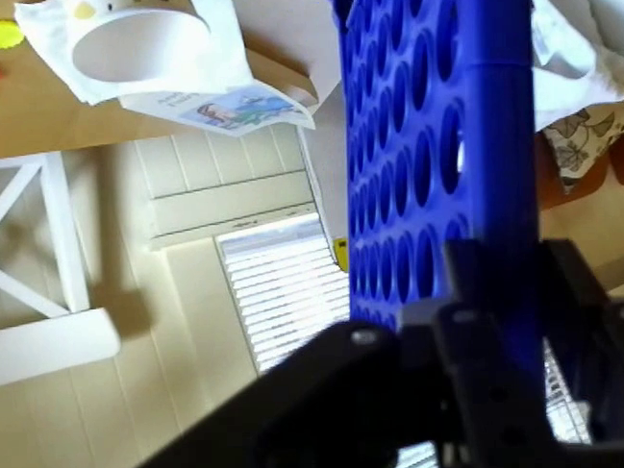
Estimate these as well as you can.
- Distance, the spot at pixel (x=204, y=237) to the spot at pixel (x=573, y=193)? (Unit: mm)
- Just about 1077 millimetres.
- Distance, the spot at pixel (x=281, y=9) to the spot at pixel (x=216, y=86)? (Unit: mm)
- Just about 97 millimetres.
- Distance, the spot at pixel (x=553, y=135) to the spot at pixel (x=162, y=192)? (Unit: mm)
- Just about 1027 millimetres.
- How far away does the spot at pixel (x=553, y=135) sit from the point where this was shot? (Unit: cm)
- About 185.3 centimetres.
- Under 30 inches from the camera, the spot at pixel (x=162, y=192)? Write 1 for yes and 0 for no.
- 0
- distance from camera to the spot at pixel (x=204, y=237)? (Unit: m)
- Roughly 1.648 metres from the viewpoint.
